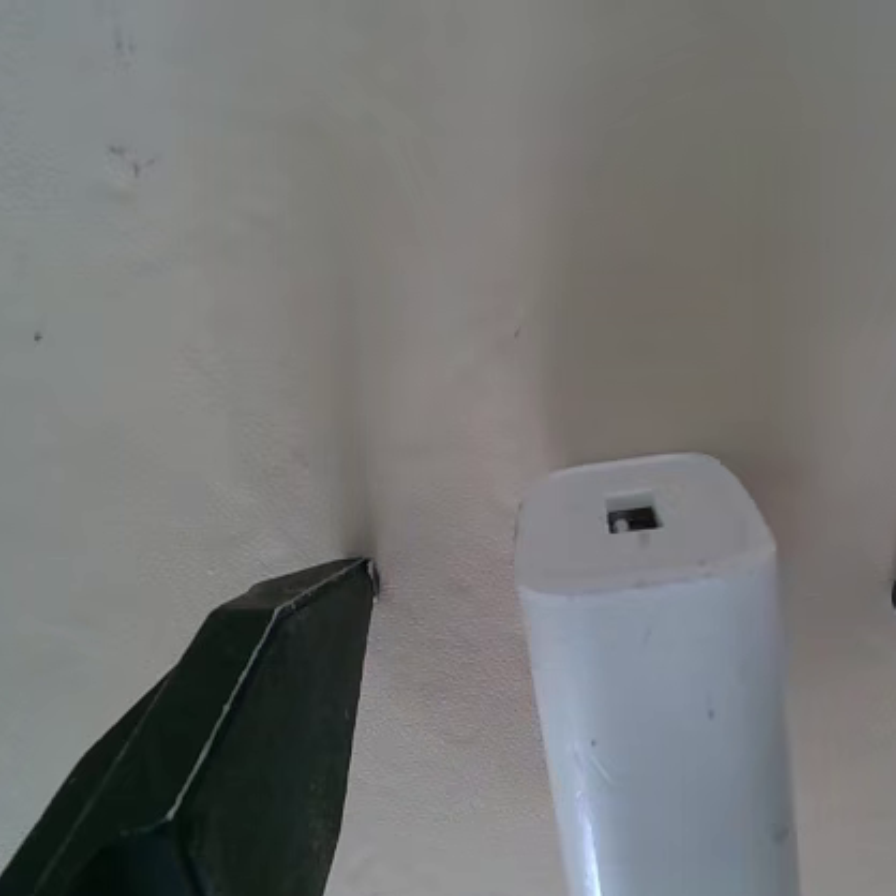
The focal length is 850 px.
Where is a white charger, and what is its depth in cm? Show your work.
Position in the image: (648, 562)
Opposite edges: (545, 742), (782, 722)
Size in pixels = sqrt((782 - 545)^2 + (742 - 722)^2) = 238 px
Physical size: about 2.2 cm
Distance from the camera = focal length * physical size / size in pixels = 850 * 2.2 / 238 = 7.9 cm
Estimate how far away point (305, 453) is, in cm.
10.1
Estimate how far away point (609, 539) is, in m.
0.082
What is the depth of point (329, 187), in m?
0.090
